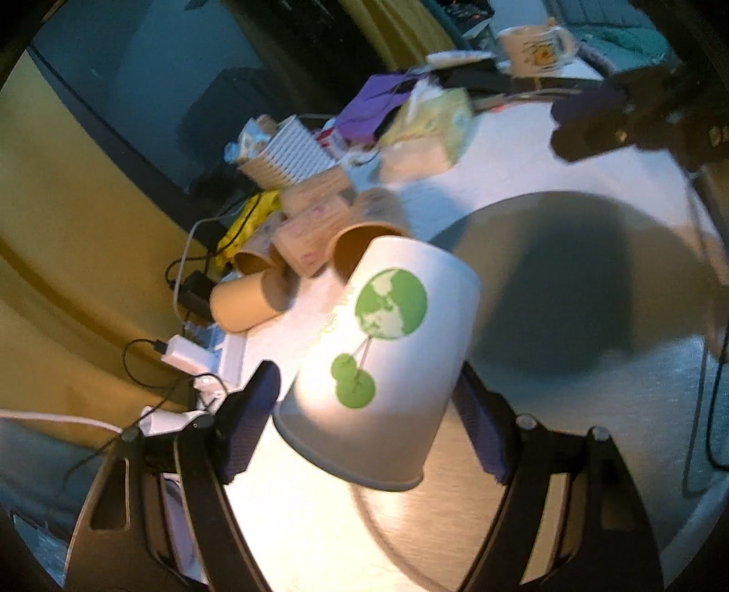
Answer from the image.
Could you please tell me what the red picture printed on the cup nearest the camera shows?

It's green, not red, and shows a globe.

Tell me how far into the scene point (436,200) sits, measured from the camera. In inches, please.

10.6 inches

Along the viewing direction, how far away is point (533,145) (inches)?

9.0 inches

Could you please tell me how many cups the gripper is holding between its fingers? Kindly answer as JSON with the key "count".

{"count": 1}

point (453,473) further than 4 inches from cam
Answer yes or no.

Yes

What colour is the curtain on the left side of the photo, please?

The curtain on the left is yellow.

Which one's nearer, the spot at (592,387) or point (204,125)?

The spot at (592,387)

